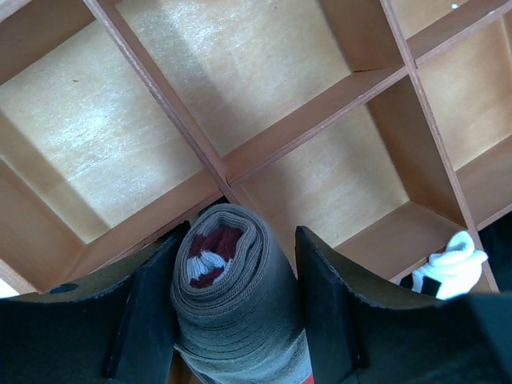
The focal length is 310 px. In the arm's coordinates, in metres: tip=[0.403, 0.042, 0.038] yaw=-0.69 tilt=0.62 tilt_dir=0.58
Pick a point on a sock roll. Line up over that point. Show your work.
Sock roll: pixel (232, 296)
Going straight down, the gripper lands at: (242, 231)
Error right in the image ≈ -0.011 m
Error up in the image ≈ 0.000 m
Image right, in the arm's axes = (cos(yaw), sin(yaw)) = (cos(-0.69), sin(-0.69)) = (0.771, -0.637)
Image up, in the arm's axes = (-sin(yaw), cos(yaw)) = (0.637, 0.771)
Move = error right * image right + error up * image up = -0.011 * (0.771, -0.637) + 0.000 * (0.637, 0.771) = (-0.008, 0.007) m
Target = tip + move = (0.403, 0.042) + (-0.008, 0.007) = (0.395, 0.049) m
Distance to move = sqrt((-0.008)^2 + 0.007^2) = 0.011 m
Already lined up (within 0.02 m)? 0.011 < 0.02, so yes
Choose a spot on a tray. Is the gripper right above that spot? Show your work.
Tray: pixel (320, 120)
Going straight down, the gripper lands at: (242, 231)
Error right in the image ≈ 0.035 m
Error up in the image ≈ 0.052 m
Image right, in the arm's axes = (cos(yaw), sin(yaw)) = (cos(-0.69), sin(-0.69)) = (0.771, -0.637)
Image up, in the arm's axes = (-sin(yaw), cos(yaw)) = (0.637, 0.771)
Move = error right * image right + error up * image up = 0.035 * (0.771, -0.637) + 0.052 * (0.637, 0.771) = (0.060, 0.018) m
Target = tip + move = (0.403, 0.042) + (0.060, 0.018) = (0.463, 0.060) m
Distance to move = sqrt(0.060^2 + 0.018^2) = 0.063 m
Lined up (within 0.02 m)? 0.063 >= 0.02, so no
